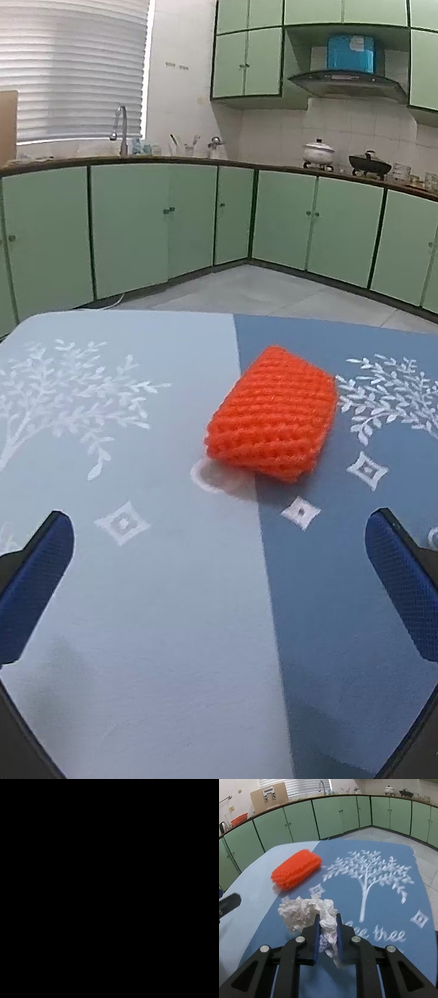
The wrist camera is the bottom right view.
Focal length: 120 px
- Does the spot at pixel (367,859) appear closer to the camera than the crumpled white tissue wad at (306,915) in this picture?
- no
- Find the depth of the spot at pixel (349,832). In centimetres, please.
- The estimated depth of the spot at pixel (349,832) from the camera is 198.3 cm.
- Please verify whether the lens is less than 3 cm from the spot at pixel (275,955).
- no
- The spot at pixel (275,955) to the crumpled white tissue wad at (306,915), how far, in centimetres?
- The direct distance between the spot at pixel (275,955) and the crumpled white tissue wad at (306,915) works out to 5.3 cm.
